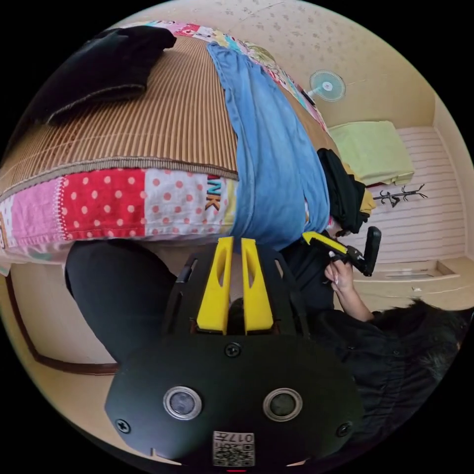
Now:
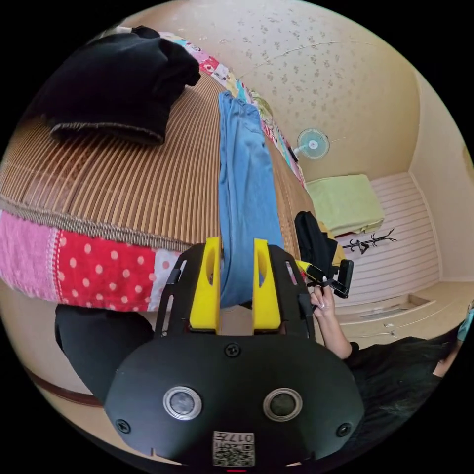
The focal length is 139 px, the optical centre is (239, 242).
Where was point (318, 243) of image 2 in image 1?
[344, 185]
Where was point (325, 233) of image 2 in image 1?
[352, 176]
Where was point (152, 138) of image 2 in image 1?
[135, 89]
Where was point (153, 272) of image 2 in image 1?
[144, 190]
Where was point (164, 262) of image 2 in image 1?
[154, 180]
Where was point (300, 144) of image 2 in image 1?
[313, 87]
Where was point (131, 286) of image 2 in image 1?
[124, 207]
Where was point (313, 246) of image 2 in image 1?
[338, 187]
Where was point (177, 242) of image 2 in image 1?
[167, 161]
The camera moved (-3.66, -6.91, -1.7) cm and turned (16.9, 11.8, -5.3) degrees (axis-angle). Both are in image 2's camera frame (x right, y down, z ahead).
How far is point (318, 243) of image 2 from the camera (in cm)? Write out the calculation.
Match in image 1: (344, 185)
Lens distortion: too large to triangulate
Depth ~ 64.2 cm
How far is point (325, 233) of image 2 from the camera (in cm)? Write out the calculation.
Match in image 1: (352, 176)
Lens distortion: too large to triangulate
Depth ~ 81.4 cm
